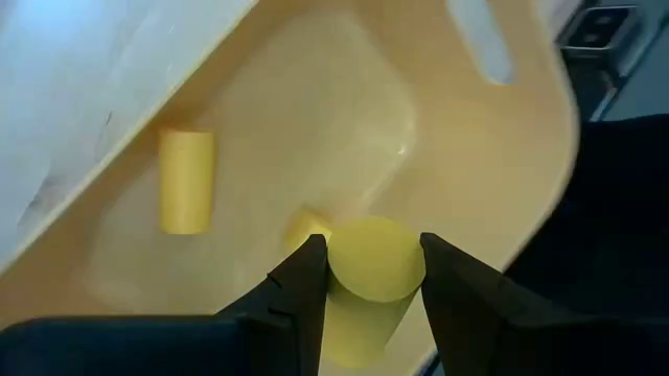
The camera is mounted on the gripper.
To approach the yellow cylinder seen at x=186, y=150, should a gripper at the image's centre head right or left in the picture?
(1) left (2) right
(1) left
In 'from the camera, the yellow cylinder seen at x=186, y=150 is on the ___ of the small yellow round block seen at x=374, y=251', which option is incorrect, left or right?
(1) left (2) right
(2) right
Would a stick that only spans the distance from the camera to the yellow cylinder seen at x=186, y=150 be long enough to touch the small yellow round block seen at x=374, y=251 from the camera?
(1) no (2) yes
(2) yes
